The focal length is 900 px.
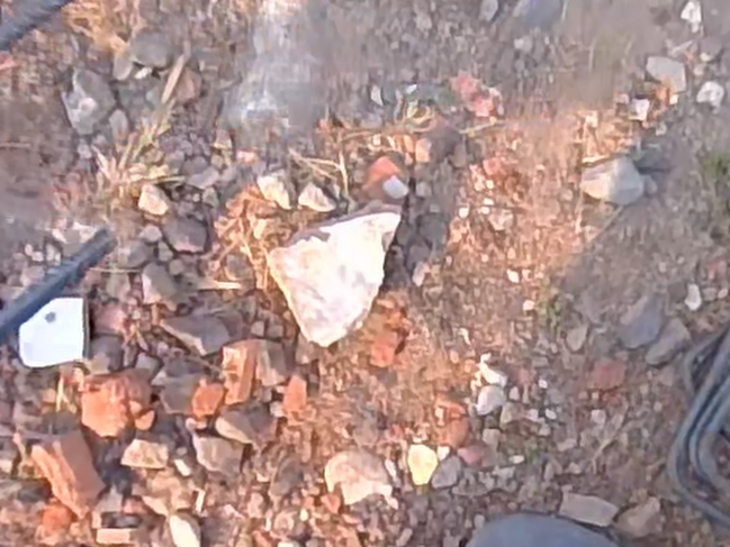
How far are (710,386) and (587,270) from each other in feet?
0.307

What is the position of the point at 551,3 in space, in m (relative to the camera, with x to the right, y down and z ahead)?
(0.113, -0.163, 0.532)

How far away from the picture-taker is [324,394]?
20.12 inches

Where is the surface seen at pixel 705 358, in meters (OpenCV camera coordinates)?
(0.190, 0.047, 0.495)

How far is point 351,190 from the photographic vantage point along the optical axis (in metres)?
0.506

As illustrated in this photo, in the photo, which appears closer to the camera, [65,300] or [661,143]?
[65,300]

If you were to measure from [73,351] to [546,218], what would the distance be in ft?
0.899

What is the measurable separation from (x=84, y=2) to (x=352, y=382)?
0.867 feet

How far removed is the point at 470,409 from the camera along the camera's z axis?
0.509 metres

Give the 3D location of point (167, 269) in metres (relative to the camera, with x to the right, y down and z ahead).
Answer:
(-0.108, -0.003, 0.499)

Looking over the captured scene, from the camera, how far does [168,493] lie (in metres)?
0.500

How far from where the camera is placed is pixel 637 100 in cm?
53.2

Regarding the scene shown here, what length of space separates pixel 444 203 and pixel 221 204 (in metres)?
0.128

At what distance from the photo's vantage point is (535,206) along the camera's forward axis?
52.6cm

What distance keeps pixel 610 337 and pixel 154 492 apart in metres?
0.269

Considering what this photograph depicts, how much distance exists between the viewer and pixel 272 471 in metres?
0.508

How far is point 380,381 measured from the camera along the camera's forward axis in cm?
51.4

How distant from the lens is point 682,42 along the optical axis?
0.538m

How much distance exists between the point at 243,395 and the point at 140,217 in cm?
11.3
